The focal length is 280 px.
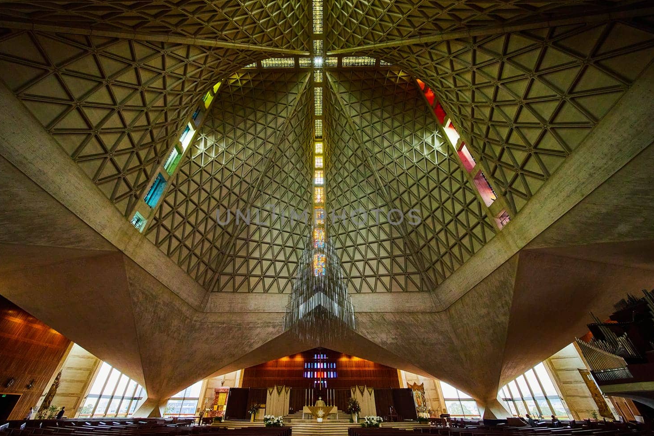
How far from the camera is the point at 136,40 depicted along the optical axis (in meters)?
9.20

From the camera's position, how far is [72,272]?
11494 mm

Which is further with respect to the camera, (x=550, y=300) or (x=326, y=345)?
(x=326, y=345)

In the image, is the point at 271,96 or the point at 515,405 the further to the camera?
the point at 515,405

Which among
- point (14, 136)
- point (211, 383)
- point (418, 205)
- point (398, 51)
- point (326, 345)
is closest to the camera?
point (14, 136)

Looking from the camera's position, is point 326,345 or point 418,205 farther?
point 326,345

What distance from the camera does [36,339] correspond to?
18626 mm

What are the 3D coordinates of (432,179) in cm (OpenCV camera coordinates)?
(635, -233, 1695)

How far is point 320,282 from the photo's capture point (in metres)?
18.5

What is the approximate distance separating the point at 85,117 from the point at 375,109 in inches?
640

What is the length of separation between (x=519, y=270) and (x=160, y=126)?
56.0 feet

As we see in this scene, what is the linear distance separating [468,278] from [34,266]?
2106cm

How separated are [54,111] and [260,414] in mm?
26072

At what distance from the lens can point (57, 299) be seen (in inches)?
494

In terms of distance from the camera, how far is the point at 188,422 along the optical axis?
1803cm

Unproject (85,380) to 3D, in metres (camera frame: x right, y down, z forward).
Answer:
(-21.61, 14.52, 24.06)

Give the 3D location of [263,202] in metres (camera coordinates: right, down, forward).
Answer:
(-4.81, -1.17, 20.36)

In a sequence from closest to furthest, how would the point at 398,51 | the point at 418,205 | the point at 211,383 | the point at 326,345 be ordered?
the point at 398,51, the point at 418,205, the point at 326,345, the point at 211,383

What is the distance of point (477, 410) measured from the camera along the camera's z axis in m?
28.7

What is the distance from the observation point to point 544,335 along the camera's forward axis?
16.1m

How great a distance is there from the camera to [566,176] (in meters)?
9.92

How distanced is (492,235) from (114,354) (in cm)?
2201

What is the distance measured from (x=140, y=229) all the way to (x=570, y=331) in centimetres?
2372
